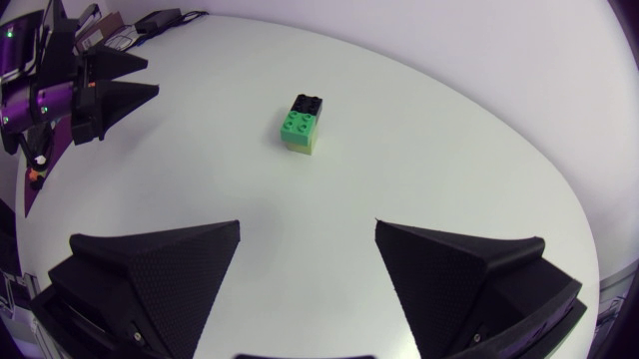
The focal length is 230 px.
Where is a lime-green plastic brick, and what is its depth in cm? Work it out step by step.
Location: (296, 130)
Edges: (294, 143), (301, 112)
Size in pixels = √((301 − 294)² + (143 − 112)²) = 32 px
Actual size ≈ 3.6 cm
Depth = focal length × actual size / size in pixels = 230 × 3.6 / 32 = 25.9 cm
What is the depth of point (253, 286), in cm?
20.7
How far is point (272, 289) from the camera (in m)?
0.206
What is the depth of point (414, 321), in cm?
7.0
